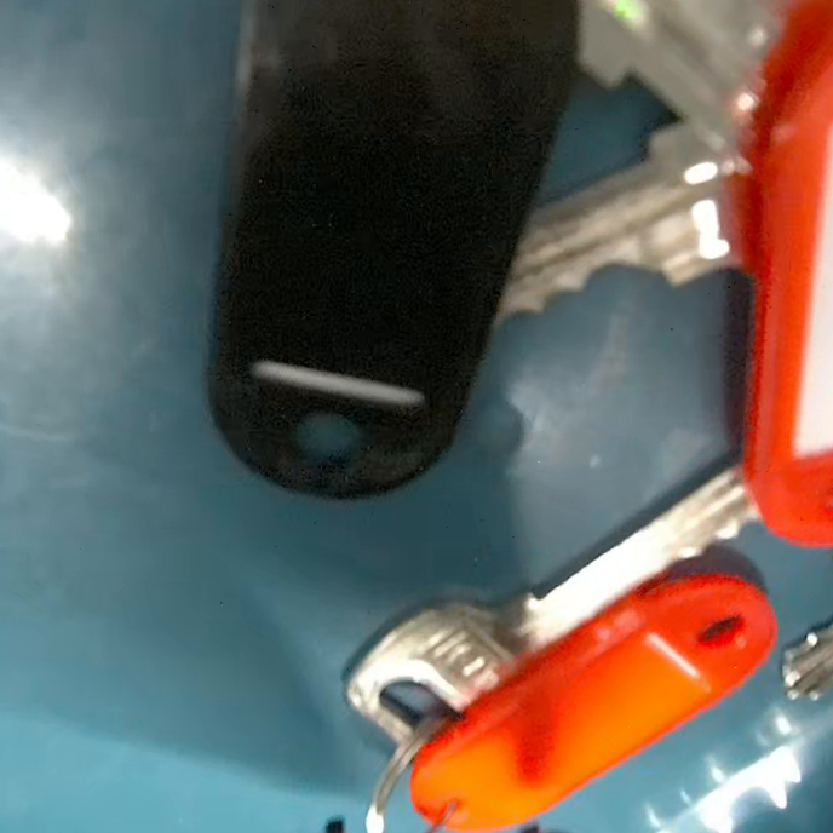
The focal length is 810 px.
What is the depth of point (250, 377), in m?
0.067
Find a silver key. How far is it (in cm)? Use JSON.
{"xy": [454, 649], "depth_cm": 8.9}
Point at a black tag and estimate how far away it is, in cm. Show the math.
Pixel: (407, 53)
Endpoints: (234, 150), (537, 191)
Size in the image = sqrt((537 - 234)^2 + (191 - 150)^2) = 306 px
Physical size: about 2.2 cm
Depth = focal length * physical size / size in the image = 810 * 2.2 / 306 = 5.8 cm
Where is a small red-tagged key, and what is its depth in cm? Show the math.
Pixel: (601, 694)
Endpoints: (419, 810), (760, 592)
Size in the image = sqrt((760 - 419)^2 + (810 - 592)^2) = 405 px
Physical size: about 4.6 cm
Depth = focal length * physical size / size in the image = 810 * 4.6 / 405 = 9.2 cm
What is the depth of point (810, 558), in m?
0.088
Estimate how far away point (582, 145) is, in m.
0.062
